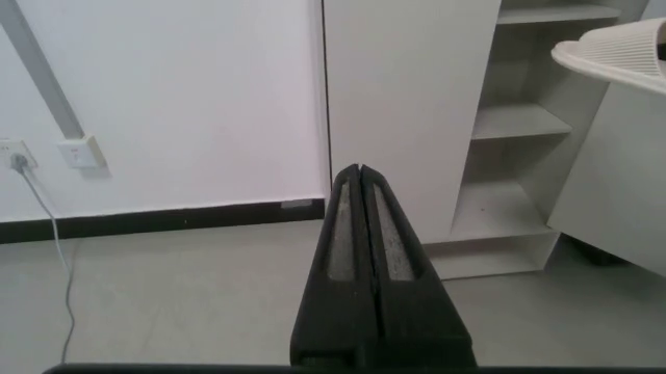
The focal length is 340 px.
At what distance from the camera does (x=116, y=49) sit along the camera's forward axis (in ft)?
2.50

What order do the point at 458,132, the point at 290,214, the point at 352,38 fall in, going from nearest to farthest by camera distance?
the point at 352,38
the point at 458,132
the point at 290,214

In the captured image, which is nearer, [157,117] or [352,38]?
[352,38]

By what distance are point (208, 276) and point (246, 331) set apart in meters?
0.20

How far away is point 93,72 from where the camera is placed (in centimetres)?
78.2

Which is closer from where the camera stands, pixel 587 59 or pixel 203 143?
pixel 587 59

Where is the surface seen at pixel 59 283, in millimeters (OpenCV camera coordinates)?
(-726, 249, 902)

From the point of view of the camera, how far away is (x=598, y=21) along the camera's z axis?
0.63m

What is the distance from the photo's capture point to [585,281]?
0.90 meters

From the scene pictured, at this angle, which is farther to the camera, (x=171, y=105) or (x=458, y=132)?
(x=171, y=105)

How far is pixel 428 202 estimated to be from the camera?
0.73 metres

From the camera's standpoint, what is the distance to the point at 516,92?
2.907 ft

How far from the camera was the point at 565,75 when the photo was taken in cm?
71.6

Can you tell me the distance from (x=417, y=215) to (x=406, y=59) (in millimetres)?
341

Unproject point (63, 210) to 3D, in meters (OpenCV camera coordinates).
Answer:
(-0.767, 0.055, 0.969)

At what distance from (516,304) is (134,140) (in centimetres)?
107.6

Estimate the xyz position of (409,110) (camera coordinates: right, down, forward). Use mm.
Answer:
(143, -143, 595)

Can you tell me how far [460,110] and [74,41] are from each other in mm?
841

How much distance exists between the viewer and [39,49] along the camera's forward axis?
0.75m

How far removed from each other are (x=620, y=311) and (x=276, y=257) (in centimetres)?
90.5

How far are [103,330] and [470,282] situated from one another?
933 millimetres

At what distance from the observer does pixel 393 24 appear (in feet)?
1.67

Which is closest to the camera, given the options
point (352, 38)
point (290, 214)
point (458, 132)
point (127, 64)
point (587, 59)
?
point (587, 59)
